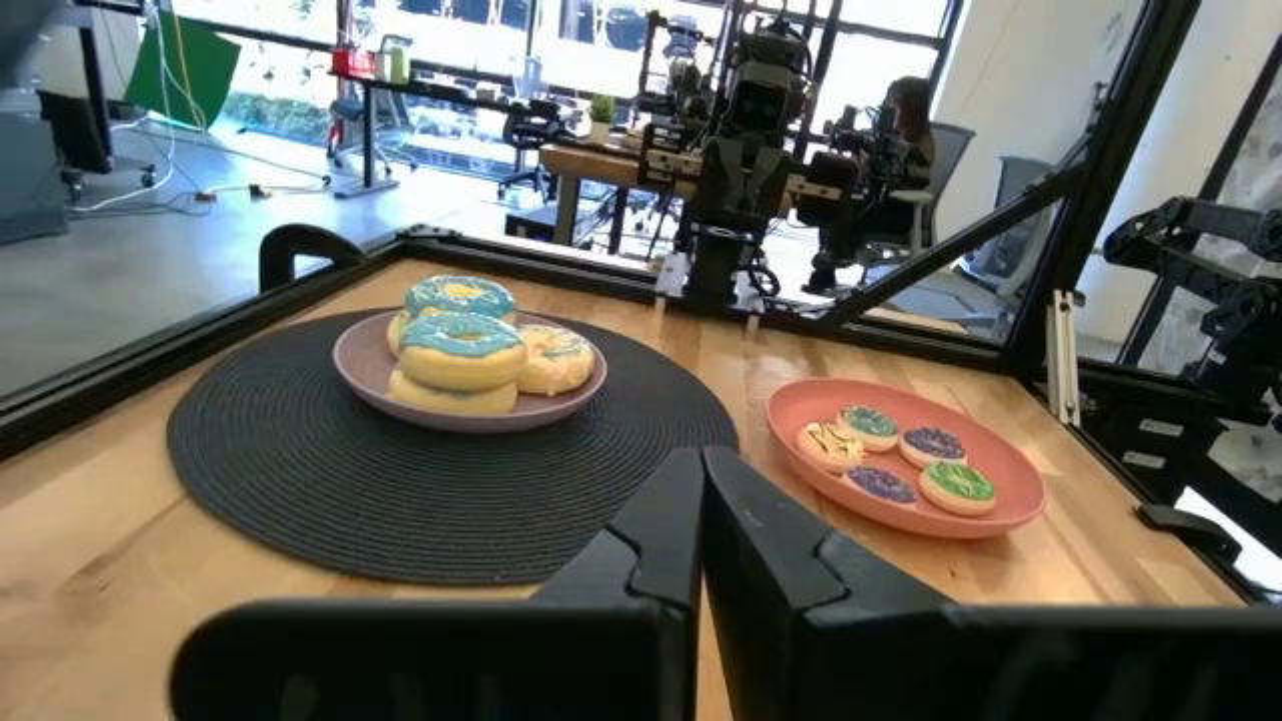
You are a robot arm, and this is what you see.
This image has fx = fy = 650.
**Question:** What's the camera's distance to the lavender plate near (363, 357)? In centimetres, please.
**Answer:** Its depth is about 46.2 centimetres.

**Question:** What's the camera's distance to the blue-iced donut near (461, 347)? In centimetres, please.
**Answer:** Its depth is about 41.6 centimetres.

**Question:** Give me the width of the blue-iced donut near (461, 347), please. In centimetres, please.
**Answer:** 8.0 centimetres

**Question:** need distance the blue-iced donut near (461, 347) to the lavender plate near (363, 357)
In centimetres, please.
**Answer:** Best guess: 9.6 centimetres.

